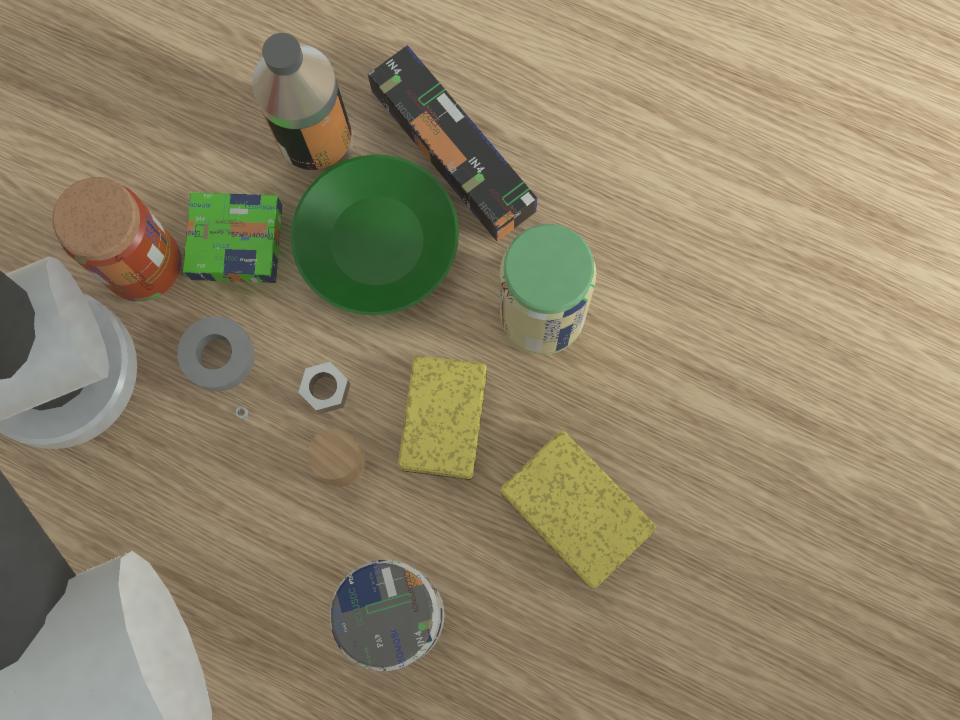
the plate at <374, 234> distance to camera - 1066mm
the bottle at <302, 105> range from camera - 952mm
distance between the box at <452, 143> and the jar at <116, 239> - 304mm
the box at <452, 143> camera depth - 1047mm
